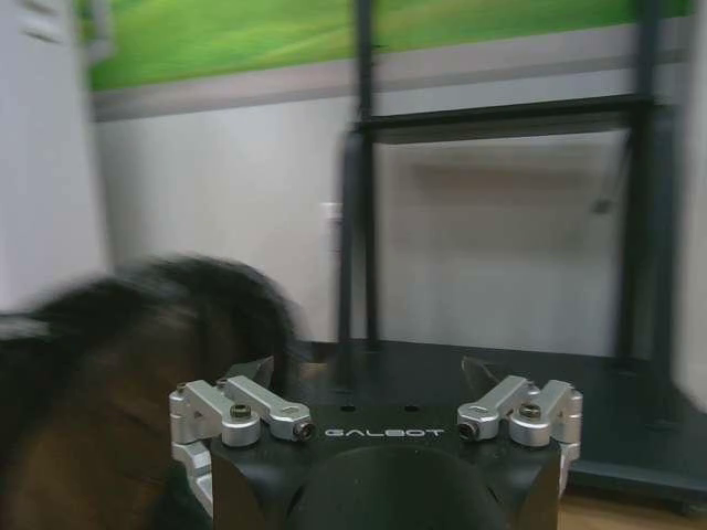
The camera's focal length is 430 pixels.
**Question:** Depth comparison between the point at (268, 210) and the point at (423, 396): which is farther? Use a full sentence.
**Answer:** In this photo, of the point at (268, 210) and the point at (423, 396), the more distant one is the point at (268, 210).

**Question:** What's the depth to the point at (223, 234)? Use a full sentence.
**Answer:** In camera coordinates, the point at (223, 234) has a depth of 121.9 cm.

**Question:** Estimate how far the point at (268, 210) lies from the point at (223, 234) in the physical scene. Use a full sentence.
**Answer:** The segment joining the point at (223, 234) and the point at (268, 210) has a length of 15.9 cm.

